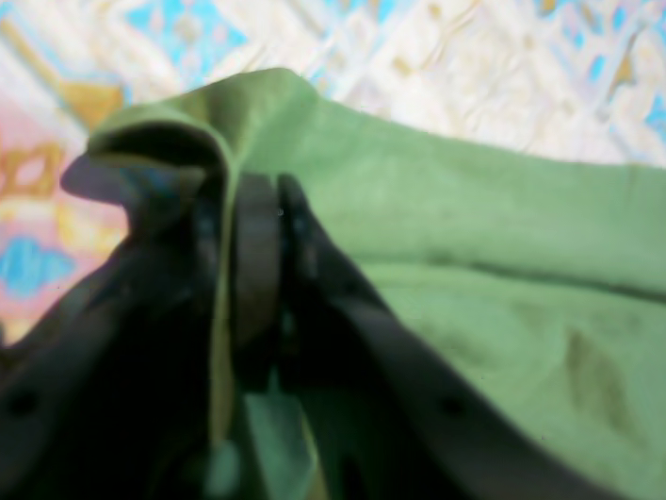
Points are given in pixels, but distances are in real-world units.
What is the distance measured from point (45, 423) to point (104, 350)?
0.013 metres

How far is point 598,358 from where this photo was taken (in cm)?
20.7

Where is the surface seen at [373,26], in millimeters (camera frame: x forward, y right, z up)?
(176, 13, 76)

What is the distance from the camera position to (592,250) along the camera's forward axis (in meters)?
0.212

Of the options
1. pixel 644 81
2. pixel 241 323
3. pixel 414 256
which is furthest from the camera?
pixel 644 81

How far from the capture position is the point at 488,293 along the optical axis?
17.9 centimetres

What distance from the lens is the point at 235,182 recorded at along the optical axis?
0.110m

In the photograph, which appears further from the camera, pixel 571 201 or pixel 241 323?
pixel 571 201

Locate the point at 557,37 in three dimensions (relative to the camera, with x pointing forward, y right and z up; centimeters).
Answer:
(24.0, 9.6, 9.3)

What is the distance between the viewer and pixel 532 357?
187 mm

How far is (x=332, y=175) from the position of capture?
0.481ft

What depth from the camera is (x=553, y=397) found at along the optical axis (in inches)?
7.47

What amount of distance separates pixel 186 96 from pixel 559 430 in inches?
6.43

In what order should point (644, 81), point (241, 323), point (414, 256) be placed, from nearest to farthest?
point (241, 323) < point (414, 256) < point (644, 81)

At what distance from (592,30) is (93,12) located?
9.05 inches

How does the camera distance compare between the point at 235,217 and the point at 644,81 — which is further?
the point at 644,81

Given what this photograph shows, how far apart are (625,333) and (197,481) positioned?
7.05 inches

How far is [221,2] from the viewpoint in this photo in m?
0.143

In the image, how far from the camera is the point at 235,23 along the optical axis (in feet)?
0.476

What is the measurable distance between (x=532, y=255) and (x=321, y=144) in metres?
0.091

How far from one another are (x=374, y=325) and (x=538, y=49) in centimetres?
19.5

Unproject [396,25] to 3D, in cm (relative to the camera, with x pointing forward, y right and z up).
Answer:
(18.2, 2.1, 7.8)
